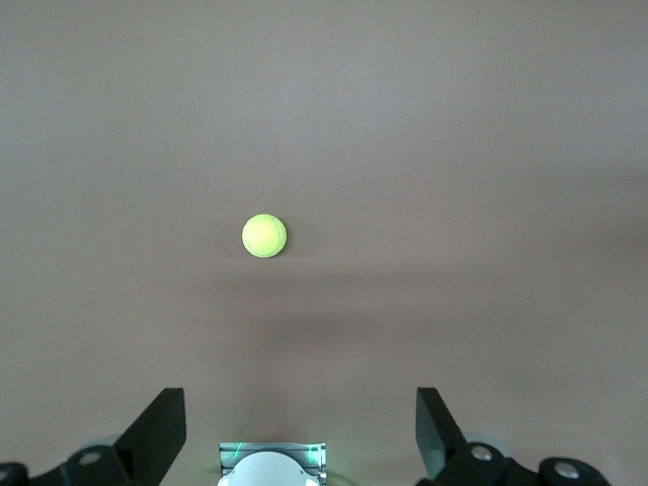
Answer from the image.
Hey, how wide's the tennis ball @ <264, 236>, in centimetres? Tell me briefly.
The tennis ball @ <264, 236>: about 7 centimeters.
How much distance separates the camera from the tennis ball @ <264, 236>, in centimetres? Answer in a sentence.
I'd say 58 centimeters.
